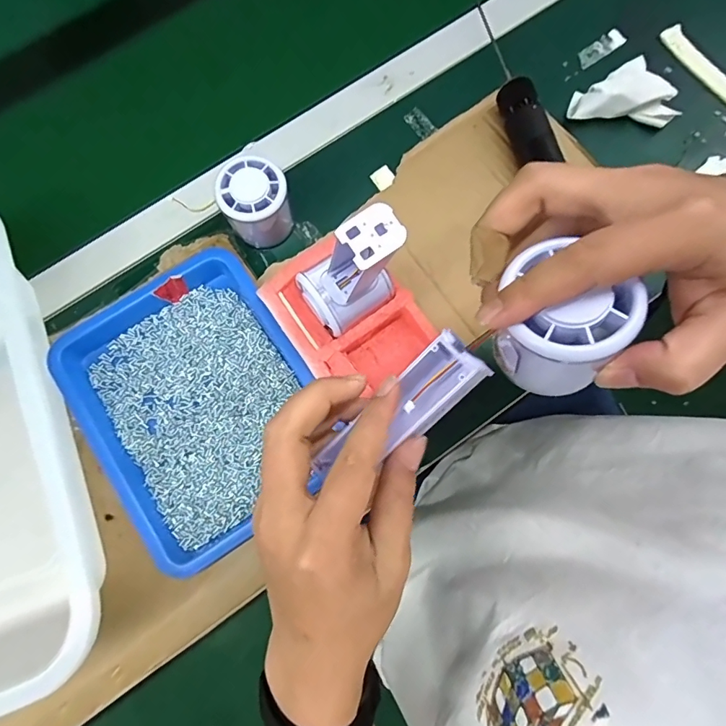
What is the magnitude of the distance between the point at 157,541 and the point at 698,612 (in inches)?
13.32

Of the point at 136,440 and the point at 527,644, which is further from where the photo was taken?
the point at 136,440

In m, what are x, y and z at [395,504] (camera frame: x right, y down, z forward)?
(0.016, 0.069, 0.222)

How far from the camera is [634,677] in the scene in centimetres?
19.6

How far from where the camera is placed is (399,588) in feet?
0.70

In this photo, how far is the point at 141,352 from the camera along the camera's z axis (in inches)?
15.39

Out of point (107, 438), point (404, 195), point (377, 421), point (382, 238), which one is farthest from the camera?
point (404, 195)

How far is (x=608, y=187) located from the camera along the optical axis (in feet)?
0.59

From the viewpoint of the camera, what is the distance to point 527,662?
9.22 inches

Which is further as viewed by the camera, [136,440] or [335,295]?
[136,440]

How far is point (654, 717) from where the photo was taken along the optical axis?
0.591ft

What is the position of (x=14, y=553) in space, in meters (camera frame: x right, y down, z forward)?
(-0.296, 0.162, 0.386)

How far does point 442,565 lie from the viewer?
40.2cm

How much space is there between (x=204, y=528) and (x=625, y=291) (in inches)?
13.02

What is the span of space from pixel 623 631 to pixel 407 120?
436mm

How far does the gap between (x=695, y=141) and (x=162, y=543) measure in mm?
592

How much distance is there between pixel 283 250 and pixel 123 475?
231 millimetres

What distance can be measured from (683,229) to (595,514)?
0.649ft

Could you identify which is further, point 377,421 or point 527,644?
point 527,644

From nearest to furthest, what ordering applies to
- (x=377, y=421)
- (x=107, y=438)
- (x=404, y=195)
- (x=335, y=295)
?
(x=377, y=421) → (x=335, y=295) → (x=107, y=438) → (x=404, y=195)

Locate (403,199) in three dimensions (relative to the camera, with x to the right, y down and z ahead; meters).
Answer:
(0.038, -0.150, 0.418)

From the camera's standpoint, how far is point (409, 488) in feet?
0.73

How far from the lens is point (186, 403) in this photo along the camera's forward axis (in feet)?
1.25
